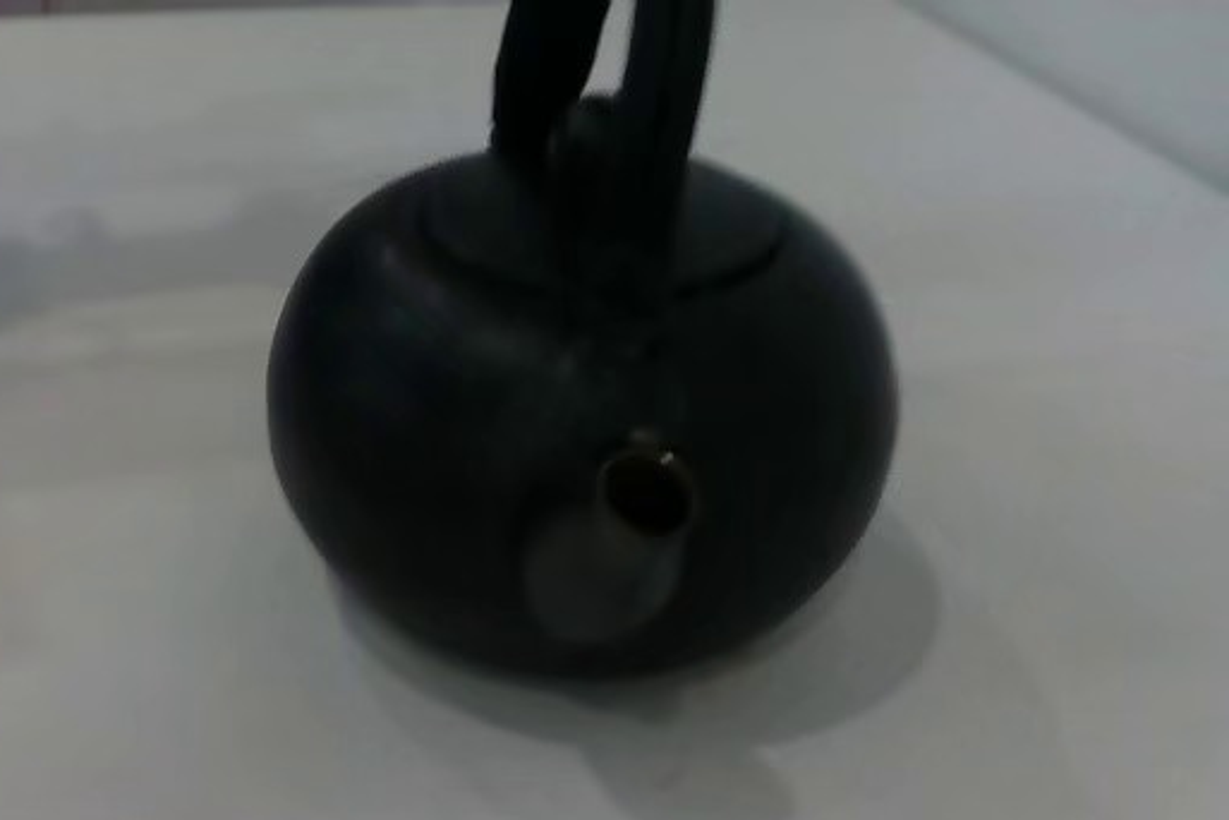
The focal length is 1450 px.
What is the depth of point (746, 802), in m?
0.271
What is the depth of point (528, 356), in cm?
25.0
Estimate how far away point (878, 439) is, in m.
0.280
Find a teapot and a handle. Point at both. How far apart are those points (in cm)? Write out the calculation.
Teapot: pixel (583, 432), depth ≈ 24.5 cm
Handle: pixel (662, 109), depth ≈ 23.4 cm
Offset in the image plane ≈ 5.2 cm
Depth offset = 24.5 - 23.4 = 1.1 cm
Straight-line distance = √(offset in the image plane² + depth offset²) = √(5.2² + 1.1²) = 5.3 cm
